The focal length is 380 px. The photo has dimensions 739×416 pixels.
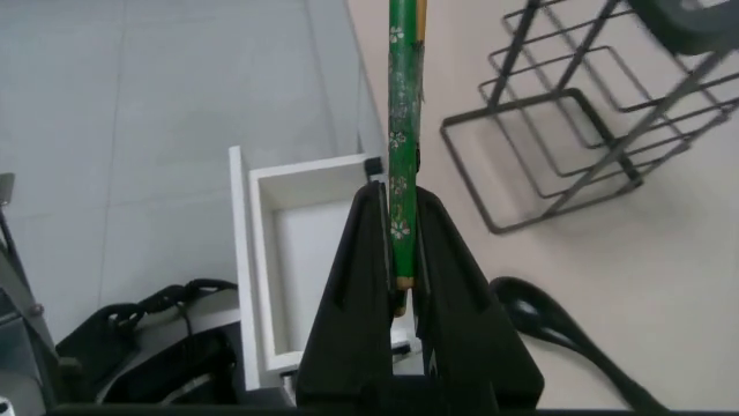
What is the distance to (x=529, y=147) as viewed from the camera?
14.61 inches

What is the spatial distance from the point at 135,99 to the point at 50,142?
12.44 inches

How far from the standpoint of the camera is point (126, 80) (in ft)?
4.566

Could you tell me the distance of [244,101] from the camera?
1330 millimetres

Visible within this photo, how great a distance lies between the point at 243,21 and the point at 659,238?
155.9 centimetres

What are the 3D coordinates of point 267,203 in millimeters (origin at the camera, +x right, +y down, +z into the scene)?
(-192, 0, 715)

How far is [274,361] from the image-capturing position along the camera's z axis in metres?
0.542

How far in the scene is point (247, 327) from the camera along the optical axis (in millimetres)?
523

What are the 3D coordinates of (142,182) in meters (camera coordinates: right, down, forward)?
(-0.739, -0.070, 1.228)

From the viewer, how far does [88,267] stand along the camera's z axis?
44.23 inches

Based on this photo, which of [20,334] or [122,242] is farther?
[122,242]

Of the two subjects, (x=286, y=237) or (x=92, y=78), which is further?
(x=92, y=78)

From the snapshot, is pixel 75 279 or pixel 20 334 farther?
pixel 75 279

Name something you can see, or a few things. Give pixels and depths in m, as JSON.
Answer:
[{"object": "black spoon", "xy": [577, 340], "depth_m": 0.275}, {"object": "rack", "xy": [577, 104], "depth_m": 0.401}]

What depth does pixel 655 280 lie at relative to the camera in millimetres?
334

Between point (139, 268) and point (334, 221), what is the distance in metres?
0.734

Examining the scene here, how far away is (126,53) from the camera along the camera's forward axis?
1445 millimetres

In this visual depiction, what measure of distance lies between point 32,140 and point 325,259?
128.3 centimetres
